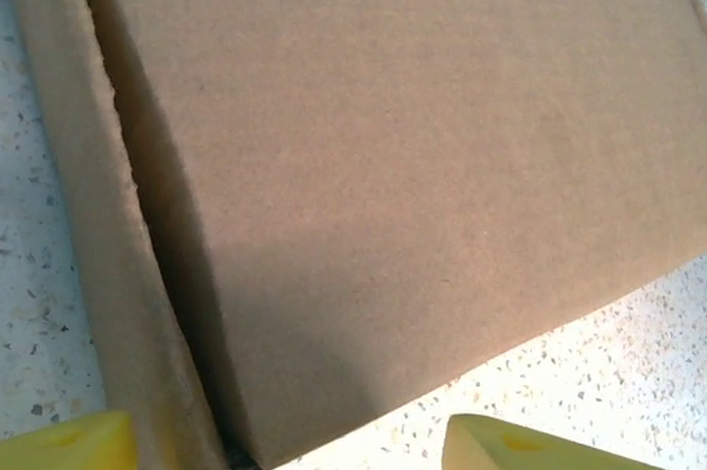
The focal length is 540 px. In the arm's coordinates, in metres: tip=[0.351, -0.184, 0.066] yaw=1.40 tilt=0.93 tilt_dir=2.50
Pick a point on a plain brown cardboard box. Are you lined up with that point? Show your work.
Plain brown cardboard box: pixel (415, 135)
Where the gripper would land if it went straight down: (284, 441)
Error right in the image ≈ 0.034 m
Error up in the image ≈ 0.069 m
Image right, in the arm's axes = (cos(yaw), sin(yaw)) = (cos(1.40), sin(1.40)) = (0.170, 0.985)
Image up, in the arm's axes = (-sin(yaw), cos(yaw)) = (-0.985, 0.170)
Move = error right × image right + error up × image up = 0.034 × (0.170, 0.985) + 0.069 × (-0.985, 0.170) = (-0.062, 0.045) m
New position = tip + move = (0.351, -0.184) + (-0.062, 0.045) = (0.289, -0.139) m
Distance to move = √((-0.062)² + 0.045²) = 0.077 m
Lined up (within 0.02 m)? 0.077 ≥ 0.02, so no
